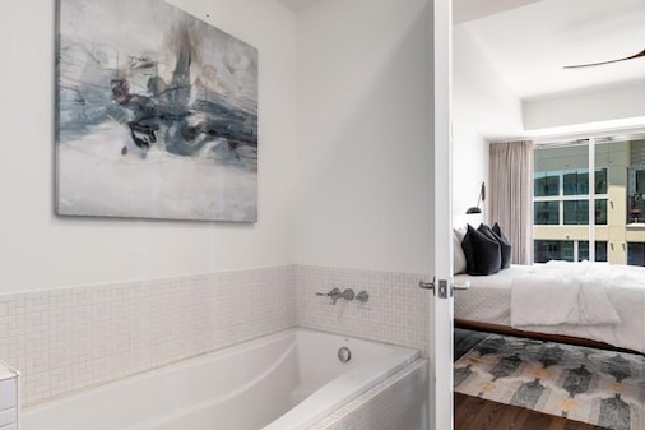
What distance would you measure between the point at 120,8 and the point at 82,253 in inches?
39.4

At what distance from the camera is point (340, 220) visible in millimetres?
2353

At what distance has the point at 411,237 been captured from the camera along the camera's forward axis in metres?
2.10

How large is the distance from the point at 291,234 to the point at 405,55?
123cm

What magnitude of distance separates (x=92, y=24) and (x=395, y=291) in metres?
1.80

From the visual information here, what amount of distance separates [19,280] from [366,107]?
1.77 metres

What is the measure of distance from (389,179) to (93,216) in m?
1.41

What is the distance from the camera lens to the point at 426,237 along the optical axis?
206cm

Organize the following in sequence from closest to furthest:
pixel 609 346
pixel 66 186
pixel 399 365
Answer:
pixel 66 186 < pixel 399 365 < pixel 609 346

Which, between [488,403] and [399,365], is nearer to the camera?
[399,365]

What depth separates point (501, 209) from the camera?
5845 millimetres

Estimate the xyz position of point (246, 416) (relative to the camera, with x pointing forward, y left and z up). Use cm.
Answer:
(194, 37, -100)

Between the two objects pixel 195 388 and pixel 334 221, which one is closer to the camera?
pixel 195 388

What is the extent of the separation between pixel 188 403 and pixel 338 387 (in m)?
0.72

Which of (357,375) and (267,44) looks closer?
(357,375)

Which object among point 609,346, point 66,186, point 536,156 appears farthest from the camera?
point 536,156

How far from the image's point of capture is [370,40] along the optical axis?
7.43ft

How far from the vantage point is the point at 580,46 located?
3.73m

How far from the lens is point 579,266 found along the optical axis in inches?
151

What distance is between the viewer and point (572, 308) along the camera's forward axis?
276 centimetres

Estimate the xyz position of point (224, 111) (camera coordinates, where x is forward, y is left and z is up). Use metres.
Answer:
(2.11, 0.50, 0.53)

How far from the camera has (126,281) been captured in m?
1.69

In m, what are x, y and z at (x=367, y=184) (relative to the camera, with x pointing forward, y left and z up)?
(2.26, -0.26, 0.17)
